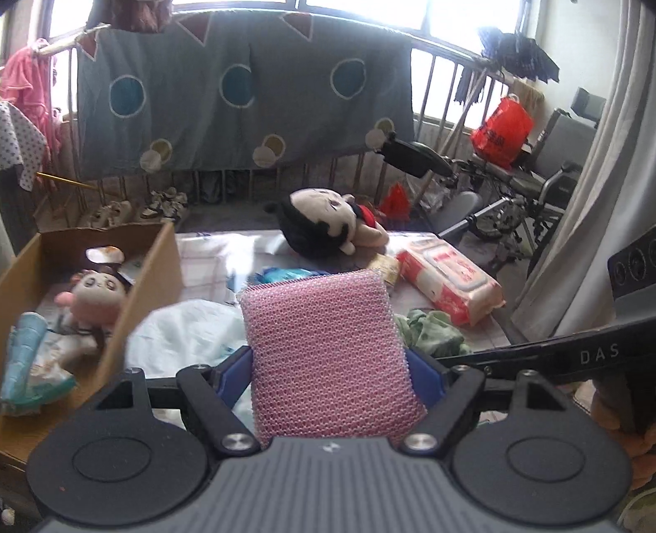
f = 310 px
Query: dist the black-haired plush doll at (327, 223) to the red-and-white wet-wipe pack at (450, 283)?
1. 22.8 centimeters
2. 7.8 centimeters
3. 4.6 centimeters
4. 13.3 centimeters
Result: 1. 22.8 centimeters
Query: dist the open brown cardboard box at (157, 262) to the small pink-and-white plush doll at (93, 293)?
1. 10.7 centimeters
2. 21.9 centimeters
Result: 1. 10.7 centimeters
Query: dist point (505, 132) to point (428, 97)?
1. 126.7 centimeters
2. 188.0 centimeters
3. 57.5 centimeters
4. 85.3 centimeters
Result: 3. 57.5 centimeters
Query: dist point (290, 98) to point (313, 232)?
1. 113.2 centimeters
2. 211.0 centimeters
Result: 1. 113.2 centimeters
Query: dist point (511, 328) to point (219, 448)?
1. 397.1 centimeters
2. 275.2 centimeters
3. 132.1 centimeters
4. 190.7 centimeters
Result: 3. 132.1 centimeters
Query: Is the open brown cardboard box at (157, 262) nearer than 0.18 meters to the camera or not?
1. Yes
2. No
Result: 2. No
